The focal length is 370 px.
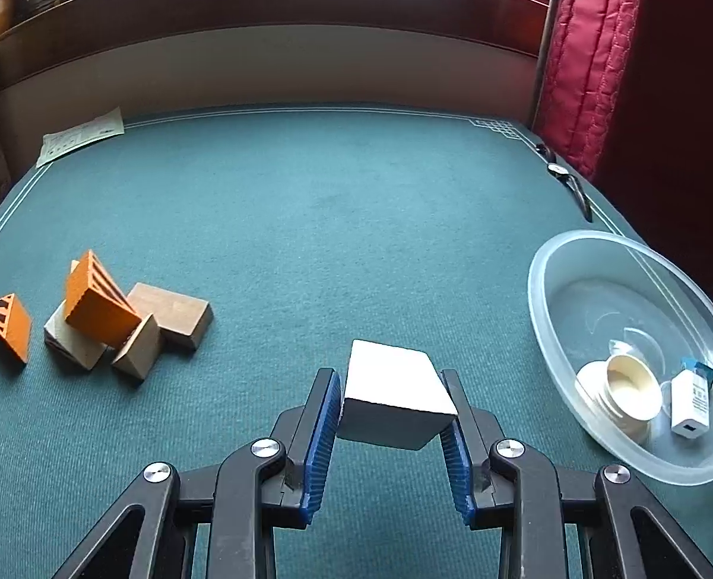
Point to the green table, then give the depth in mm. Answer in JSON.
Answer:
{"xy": [295, 214], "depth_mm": 301}

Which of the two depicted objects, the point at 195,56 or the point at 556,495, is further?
the point at 195,56

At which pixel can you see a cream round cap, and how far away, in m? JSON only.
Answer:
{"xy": [628, 383], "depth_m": 0.184}

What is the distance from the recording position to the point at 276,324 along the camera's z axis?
22.3 centimetres

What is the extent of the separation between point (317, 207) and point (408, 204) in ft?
0.272

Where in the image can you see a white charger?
(691, 404)

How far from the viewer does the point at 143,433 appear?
0.533ft

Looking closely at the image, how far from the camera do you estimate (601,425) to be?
14.8 centimetres

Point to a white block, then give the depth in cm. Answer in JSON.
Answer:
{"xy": [393, 386], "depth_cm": 10.5}

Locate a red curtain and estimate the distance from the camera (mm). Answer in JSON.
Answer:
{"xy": [592, 30], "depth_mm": 335}

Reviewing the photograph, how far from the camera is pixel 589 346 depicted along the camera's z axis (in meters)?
0.226

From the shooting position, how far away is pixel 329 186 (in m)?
0.336

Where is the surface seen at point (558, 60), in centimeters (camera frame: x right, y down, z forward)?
(30.7, -35.8, 42.1)

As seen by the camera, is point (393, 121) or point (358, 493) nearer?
point (358, 493)

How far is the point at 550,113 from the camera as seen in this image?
475 millimetres

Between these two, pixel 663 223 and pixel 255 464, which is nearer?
pixel 255 464

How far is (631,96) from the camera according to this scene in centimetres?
32.6

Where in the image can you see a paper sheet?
[82, 137]

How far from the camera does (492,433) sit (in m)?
0.085

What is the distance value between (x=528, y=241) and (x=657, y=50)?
35.7cm

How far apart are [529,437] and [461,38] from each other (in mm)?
598

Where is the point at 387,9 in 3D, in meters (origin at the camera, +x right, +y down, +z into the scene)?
(0.039, -0.437, 0.446)

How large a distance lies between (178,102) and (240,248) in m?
0.403
